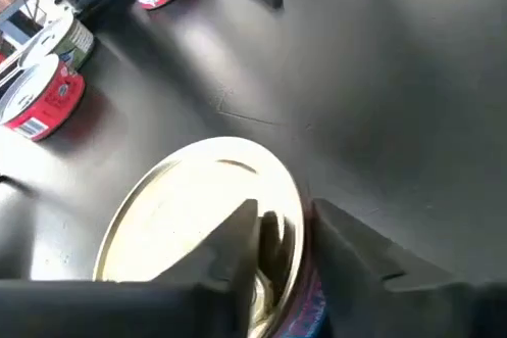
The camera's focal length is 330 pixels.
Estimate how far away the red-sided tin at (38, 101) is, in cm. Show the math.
True size ≈ 7.6 cm
Opposite edges: (15, 130), (67, 67)
Size in pixels = √((67 − 15)² + (130 − 67)²) = 82 px
Distance from the camera = focal length × true size / size in pixels = 330 × 7.6 / 82 = 30.6 cm
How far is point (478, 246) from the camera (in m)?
0.11
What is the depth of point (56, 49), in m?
0.36
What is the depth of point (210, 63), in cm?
24.4
